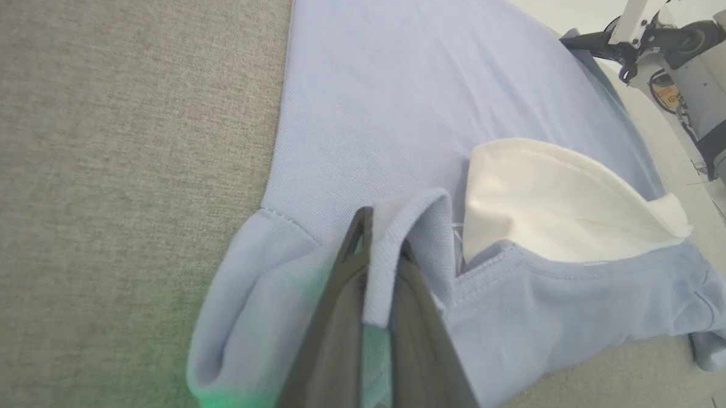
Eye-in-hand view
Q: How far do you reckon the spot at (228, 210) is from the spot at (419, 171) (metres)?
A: distance from the spot at (228, 210) to the spot at (419, 171) is roughly 0.096 metres
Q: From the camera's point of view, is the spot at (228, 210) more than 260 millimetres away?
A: no
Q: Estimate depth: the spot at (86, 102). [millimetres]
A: The camera sees the spot at (86, 102) at a depth of 104 millimetres.
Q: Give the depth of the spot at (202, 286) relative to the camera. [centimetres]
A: Looking through the camera, the spot at (202, 286) is about 10.6 centimetres away.
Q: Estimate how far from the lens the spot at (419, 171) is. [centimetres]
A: The depth of the spot at (419, 171) is 16.0 centimetres.
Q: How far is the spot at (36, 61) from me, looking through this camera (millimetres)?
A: In camera coordinates, the spot at (36, 61) has a depth of 100 millimetres.
